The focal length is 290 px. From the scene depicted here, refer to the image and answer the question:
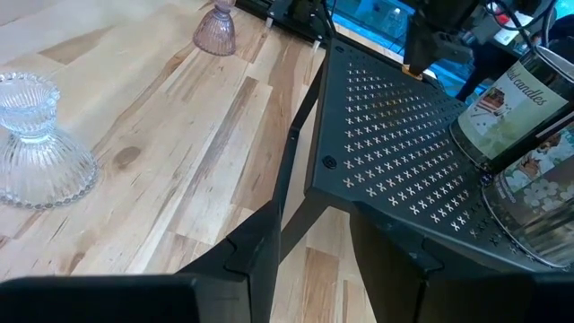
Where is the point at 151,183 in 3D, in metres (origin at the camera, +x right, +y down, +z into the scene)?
(-0.134, 0.020, 0.275)

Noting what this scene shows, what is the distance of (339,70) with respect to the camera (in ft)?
0.895

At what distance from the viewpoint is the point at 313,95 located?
354 millimetres

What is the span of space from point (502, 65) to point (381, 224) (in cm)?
266.5

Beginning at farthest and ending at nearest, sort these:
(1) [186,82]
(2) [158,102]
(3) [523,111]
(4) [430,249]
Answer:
(1) [186,82] → (2) [158,102] → (3) [523,111] → (4) [430,249]

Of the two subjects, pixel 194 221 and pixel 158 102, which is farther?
pixel 158 102

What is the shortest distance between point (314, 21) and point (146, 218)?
1.750 ft

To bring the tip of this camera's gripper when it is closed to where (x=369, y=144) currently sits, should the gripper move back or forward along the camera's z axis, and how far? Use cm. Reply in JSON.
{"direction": "forward", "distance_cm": 10.4}

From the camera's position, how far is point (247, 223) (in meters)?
0.083

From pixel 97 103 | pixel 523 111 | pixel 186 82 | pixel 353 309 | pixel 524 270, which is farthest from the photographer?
pixel 186 82

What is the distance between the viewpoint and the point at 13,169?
0.693 ft

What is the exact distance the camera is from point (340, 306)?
27.1cm

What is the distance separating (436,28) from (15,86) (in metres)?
0.470

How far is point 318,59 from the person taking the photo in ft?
1.907

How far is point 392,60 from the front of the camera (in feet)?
2.228

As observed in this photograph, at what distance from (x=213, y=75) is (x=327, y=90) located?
0.772 feet

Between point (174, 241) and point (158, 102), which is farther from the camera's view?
point (158, 102)

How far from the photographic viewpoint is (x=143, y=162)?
0.938 ft

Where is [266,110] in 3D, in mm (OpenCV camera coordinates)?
(-37, -73, 414)

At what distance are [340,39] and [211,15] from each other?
30.6 cm

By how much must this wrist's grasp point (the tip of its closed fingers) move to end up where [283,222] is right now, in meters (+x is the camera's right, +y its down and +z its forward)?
(-0.020, 0.044, 0.196)

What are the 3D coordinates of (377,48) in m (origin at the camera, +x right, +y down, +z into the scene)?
(0.209, -0.283, 0.719)

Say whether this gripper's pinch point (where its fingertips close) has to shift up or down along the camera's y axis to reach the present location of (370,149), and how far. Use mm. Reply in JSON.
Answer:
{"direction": "up", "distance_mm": 28}

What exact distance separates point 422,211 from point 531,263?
8.6cm

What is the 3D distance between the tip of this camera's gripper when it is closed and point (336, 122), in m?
0.118

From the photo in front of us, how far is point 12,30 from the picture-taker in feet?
1.072

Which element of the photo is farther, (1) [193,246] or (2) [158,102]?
(2) [158,102]
